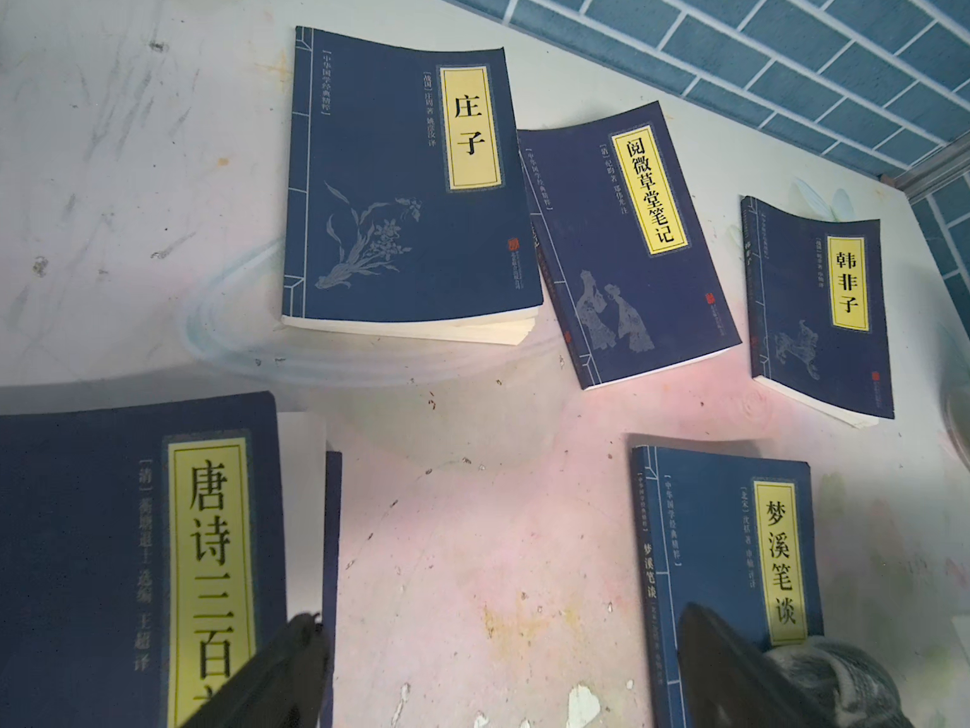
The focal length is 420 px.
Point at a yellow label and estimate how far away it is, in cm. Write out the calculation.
Position in the image: (636, 147)
Opposite edges: (630, 131), (669, 251)
Apparent span = sqrt((669 - 630)^2 + (251 - 131)^2) = 126 px
Physical span ≈ 9.0 cm
Distance = focal length * physical span / apparent span = 420 * 9.0 / 126 = 30.0 cm
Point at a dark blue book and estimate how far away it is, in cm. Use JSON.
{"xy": [816, 310], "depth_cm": 37.6}
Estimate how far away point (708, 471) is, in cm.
27.0
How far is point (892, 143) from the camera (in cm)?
55.0
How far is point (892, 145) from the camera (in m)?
0.55
